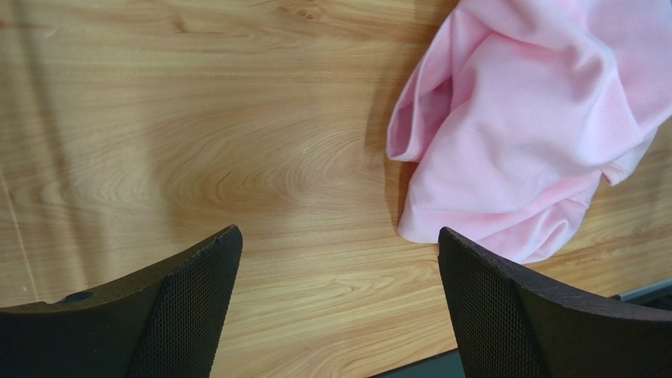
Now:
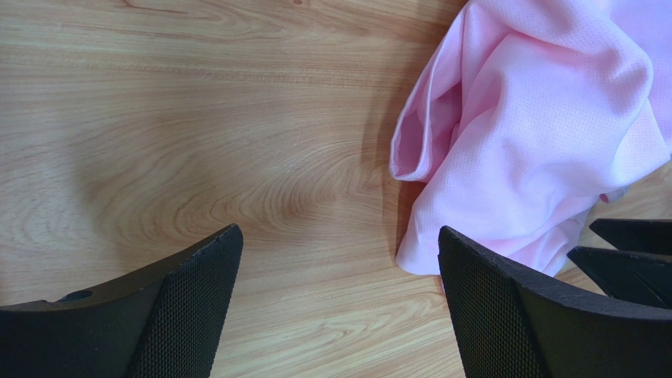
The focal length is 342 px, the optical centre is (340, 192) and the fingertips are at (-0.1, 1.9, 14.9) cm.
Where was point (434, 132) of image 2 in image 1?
[428, 120]
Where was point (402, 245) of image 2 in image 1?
[402, 217]
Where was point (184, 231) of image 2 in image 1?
[223, 198]
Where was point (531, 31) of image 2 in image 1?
[505, 31]
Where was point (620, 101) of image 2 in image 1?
[580, 90]
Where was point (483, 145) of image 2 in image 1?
[460, 129]
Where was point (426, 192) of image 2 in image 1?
[418, 171]
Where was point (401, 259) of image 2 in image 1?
[401, 228]
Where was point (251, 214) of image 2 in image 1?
[274, 187]
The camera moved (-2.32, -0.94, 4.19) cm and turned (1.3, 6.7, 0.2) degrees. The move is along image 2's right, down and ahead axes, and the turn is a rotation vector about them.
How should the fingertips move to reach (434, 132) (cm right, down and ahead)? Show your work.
Match in image 1: (428, 120)
Lens distortion: small
Without the rotation = (428, 120) rotated by (-1.3, -6.7, -0.2) degrees = (386, 129)
Parallax in x = 386 − 434 = -48 px
Pixels from centre = 386 − 340 = 46 px
Depth = (focal length × move right − pixels from centre × move ahead) ÷ parallax = (342 × (-2.32) − 46 × 4.19) ÷ (-48) = (-793.44 − 192.74) ÷ (-48) = -986.18 ÷ (-48) = 20.5 cm
Right of the camera = (x − centre x) × depth ÷ focal length = (434 − 340) × 20.5 ÷ 342 = 5.6 cm
Down from the camera = (y − centre y) × depth ÷ focal length = (132 − 192) × 20.5 ÷ 342 = -3.6 cm
Offset = (right, down, depth) − fingertips = (5.6, -3.6, 20.5) − (-0.1, 1.9, 14.9) = (5.7, -5.5, 5.6) cm
If I closed now, would that point be between the fingertips? no
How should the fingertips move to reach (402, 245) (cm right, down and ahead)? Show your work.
Match in image 1: (402, 217)
Lens distortion: small
Without the rotation = (402, 217) rotated by (-1.3, -6.7, -0.2) degrees = (362, 224)
Parallax in x = 362 − 402 = -40 px
Pixels from centre = 362 − 340 = 22 px
Depth = (focal length × move right − pixels from centre × move ahead) ÷ parallax = (342 × (-2.32) − 22 × 4.19) ÷ (-40) = (-793.44 − 92.18) ÷ (-40) = -885.62 ÷ (-40) = 22.1 cm
Right of the camera = (x − centre x) × depth ÷ focal length = (402 − 340) × 22.1 ÷ 342 = 4.0 cm
Down from the camera = (y − centre y) × depth ÷ focal length = (245 − 192) × 22.1 ÷ 342 = 3.4 cm
Offset = (right, down, depth) − fingertips = (4.0, 3.4, 22.1) − (-0.1, 1.9, 14.9) = (4.1, 1.5, 7.2) cm
If I closed now, would that point be between the fingertips? no
